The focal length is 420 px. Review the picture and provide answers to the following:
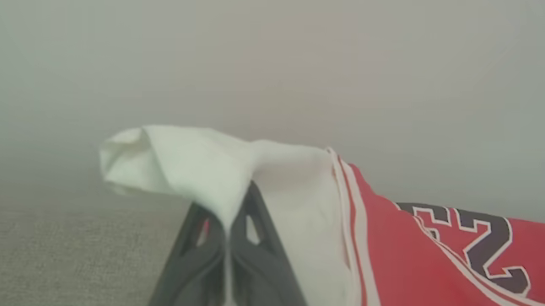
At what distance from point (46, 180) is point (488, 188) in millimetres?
492

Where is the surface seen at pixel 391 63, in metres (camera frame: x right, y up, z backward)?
(0.108, 0.082, -0.383)

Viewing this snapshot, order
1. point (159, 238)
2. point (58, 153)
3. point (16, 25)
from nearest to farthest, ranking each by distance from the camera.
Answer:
point (159, 238)
point (16, 25)
point (58, 153)

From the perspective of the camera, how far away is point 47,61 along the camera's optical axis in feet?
1.189

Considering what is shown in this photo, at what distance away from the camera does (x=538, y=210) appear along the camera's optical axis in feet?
1.645

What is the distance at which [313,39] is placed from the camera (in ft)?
1.200

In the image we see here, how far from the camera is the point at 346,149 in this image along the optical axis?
0.433 metres

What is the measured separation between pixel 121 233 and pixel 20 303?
0.075m

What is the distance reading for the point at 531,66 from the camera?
0.394 meters

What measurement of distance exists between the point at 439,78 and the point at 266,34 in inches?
6.65

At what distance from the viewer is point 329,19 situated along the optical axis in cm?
35.7

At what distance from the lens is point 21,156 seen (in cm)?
41.7

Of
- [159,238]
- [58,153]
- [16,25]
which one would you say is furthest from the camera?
[58,153]

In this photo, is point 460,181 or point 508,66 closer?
point 508,66

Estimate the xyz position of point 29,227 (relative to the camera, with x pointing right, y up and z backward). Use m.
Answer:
(-0.160, -0.049, -0.260)

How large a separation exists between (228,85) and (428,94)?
192 mm

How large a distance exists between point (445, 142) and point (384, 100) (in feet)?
0.285

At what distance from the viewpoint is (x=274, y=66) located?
1.240ft

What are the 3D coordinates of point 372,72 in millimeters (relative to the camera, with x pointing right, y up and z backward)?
(91, 74, -388)

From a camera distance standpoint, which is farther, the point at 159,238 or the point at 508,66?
the point at 508,66

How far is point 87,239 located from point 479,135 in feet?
1.255

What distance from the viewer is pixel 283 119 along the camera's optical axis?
40.9cm

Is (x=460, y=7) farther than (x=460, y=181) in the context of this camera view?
No
